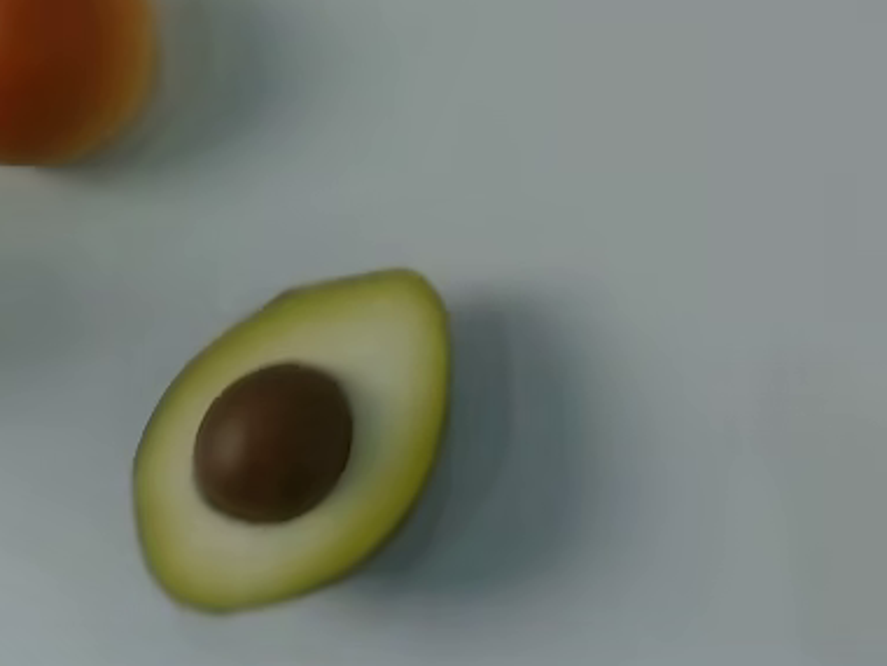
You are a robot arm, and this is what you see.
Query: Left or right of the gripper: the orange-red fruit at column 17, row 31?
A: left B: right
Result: A
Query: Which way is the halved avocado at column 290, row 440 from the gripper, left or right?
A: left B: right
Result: A
